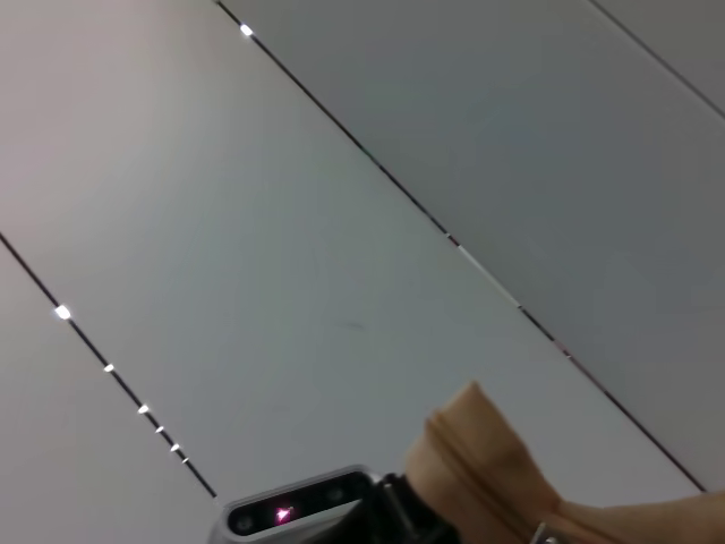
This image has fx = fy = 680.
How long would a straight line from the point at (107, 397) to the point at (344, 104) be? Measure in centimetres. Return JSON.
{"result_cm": 44.0}
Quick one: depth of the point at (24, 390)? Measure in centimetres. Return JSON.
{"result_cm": 75.0}
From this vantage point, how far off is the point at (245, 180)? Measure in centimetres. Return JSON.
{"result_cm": 86.3}
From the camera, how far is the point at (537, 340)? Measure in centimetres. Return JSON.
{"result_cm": 83.2}
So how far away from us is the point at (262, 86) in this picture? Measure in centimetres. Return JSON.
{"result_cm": 90.8}
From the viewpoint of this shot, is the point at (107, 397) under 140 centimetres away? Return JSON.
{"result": true}
